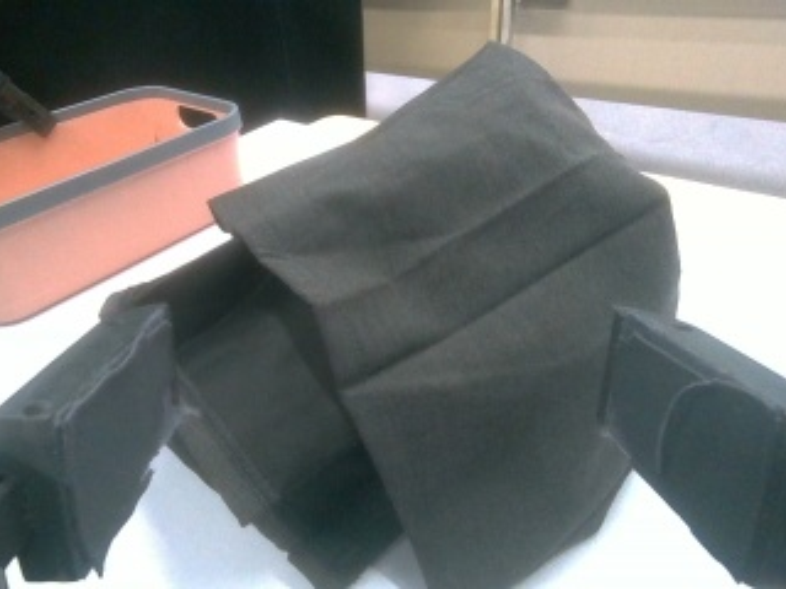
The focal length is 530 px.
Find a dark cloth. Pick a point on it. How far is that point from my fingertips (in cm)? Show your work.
Where the fingertips would meet: at (379, 336), depth ≈ 11.2 cm
Dark cloth: at (399, 307), depth ≈ 19.2 cm
Ahead = object depth − fingertip depth = 19.2 − 11.2 = 8.0 cm
Right of the fingertips ≈ 1.3 cm
Down from the fingertips ≈ -0.4 cm
Distance = √(ahead² + right² + down²) = √(8.0² + 1.3² + (-0.4)²) = 8.1 cm
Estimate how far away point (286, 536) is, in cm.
19.8
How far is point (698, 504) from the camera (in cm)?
7.4
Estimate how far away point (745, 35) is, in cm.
139.4
